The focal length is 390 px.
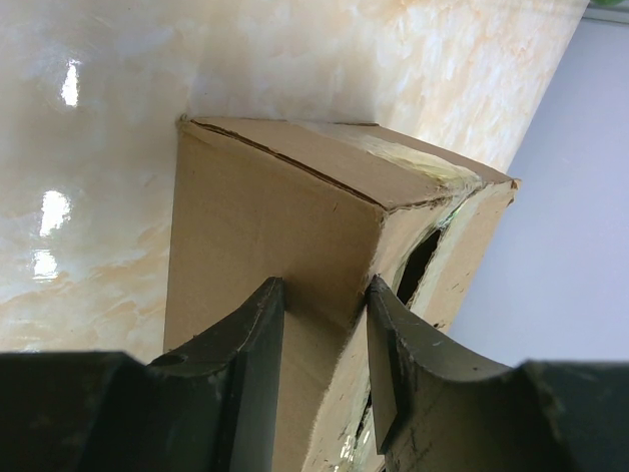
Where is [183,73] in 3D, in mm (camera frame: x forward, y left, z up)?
(157, 52, 65)

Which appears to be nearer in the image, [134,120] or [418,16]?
[134,120]

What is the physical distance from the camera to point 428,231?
153mm

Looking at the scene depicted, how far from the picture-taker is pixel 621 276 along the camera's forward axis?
657 mm

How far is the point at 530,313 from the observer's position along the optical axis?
738 millimetres

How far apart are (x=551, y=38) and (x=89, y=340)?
65.9 centimetres

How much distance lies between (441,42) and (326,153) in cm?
21.7

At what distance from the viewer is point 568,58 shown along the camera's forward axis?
694 millimetres

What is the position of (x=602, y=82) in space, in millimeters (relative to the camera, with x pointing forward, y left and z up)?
(668, -504, 268)

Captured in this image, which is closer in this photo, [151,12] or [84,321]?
[151,12]

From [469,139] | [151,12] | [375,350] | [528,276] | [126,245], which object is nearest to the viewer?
[375,350]

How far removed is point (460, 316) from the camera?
812 mm

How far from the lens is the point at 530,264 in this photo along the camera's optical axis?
2.416 ft

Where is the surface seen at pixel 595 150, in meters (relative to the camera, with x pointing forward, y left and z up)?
(0.675, -0.497, 0.150)

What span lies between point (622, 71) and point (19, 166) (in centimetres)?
85.5

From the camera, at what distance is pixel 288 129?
0.610ft

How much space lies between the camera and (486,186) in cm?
18.8

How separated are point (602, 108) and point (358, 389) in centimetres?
75.0

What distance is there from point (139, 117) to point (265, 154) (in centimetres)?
5.4

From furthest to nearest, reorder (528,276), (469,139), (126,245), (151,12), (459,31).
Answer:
(528,276) > (469,139) > (459,31) > (126,245) > (151,12)

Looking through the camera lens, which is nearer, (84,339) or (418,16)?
(84,339)

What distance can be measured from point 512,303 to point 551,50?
449 mm

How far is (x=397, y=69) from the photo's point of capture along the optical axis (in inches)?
10.83
